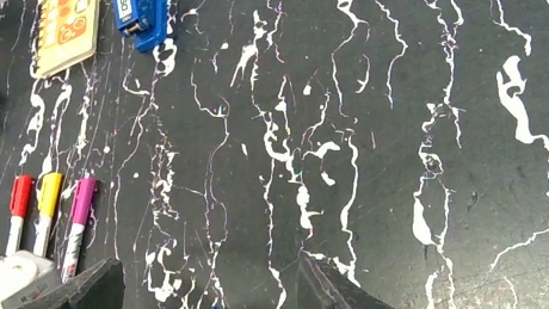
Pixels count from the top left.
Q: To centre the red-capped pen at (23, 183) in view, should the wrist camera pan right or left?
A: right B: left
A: B
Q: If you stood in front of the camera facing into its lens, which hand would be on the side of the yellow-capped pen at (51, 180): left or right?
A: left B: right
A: B
